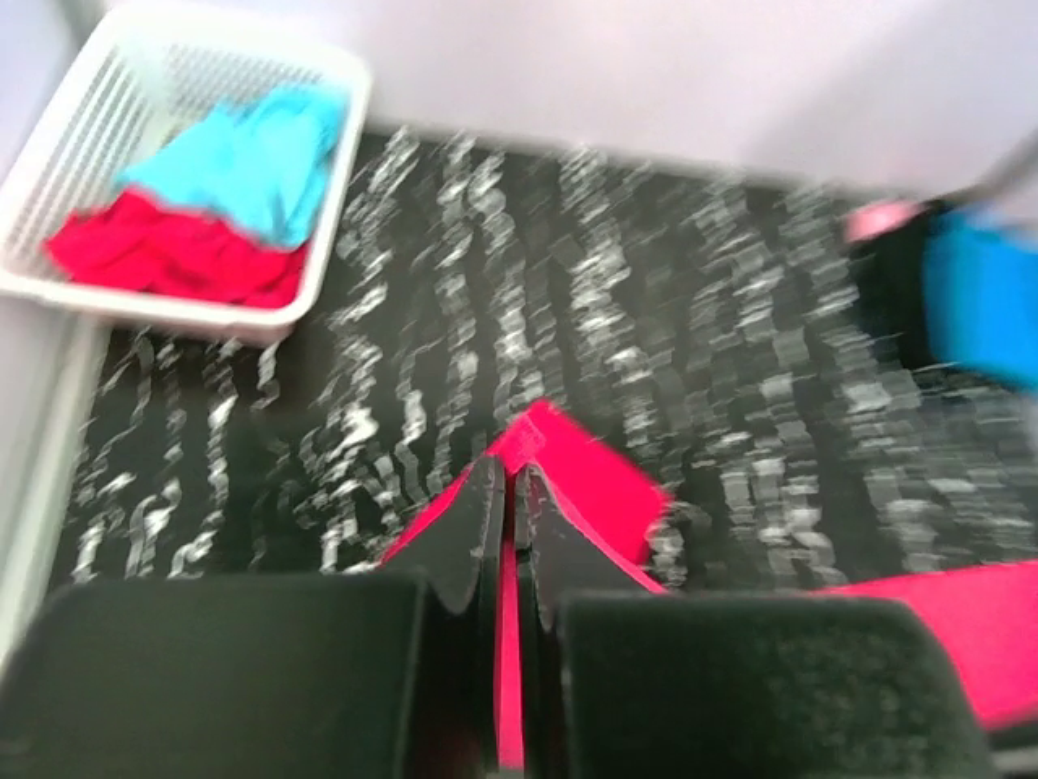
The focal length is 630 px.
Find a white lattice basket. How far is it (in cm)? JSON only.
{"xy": [156, 65], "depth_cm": 66.5}
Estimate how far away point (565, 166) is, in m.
0.818
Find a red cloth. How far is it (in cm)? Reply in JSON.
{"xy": [135, 244], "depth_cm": 53.2}
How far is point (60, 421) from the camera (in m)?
0.557
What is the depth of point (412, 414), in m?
0.621
